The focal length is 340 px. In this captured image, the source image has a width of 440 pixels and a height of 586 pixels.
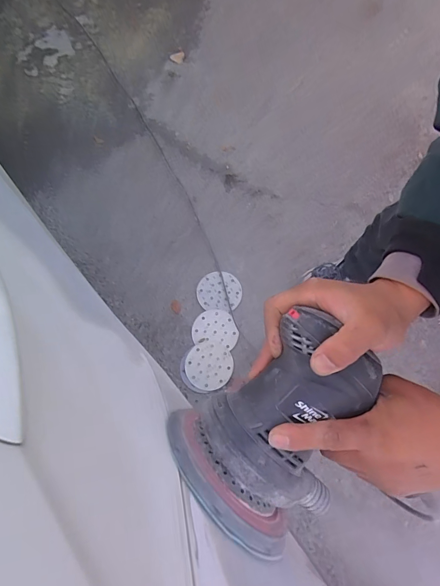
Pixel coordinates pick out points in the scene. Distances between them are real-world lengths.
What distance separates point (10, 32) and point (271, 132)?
124.8 cm

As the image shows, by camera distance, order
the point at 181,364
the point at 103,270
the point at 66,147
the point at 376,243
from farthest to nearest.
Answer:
the point at 66,147
the point at 103,270
the point at 181,364
the point at 376,243

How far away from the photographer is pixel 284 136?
53.36 inches

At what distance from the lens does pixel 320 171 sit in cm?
129.6

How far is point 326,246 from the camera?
46.28 inches

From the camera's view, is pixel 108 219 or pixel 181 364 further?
pixel 108 219

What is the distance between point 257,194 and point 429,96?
0.851 m

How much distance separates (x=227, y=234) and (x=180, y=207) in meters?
0.196

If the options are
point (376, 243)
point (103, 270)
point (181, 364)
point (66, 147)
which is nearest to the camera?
point (376, 243)

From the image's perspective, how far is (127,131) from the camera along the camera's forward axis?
1.307 m

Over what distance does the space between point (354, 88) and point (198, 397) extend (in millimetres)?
1407

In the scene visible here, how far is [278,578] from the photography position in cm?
25.2

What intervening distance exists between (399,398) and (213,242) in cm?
94.6

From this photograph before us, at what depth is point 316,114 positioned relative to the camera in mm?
1412

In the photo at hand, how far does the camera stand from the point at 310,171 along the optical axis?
1.291 m

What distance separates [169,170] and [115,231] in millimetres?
301

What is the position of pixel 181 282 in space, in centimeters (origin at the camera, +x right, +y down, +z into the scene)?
(-12.8, -3.6, 114.1)

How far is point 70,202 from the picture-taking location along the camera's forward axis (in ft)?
4.070

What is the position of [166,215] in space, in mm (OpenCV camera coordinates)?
(-191, -276, 1217)

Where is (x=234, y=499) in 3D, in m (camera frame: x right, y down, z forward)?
(0.011, 0.159, 0.263)

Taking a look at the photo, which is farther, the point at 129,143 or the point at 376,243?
the point at 129,143

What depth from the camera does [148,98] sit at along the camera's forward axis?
1360 mm

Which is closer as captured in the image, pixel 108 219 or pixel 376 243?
pixel 376 243
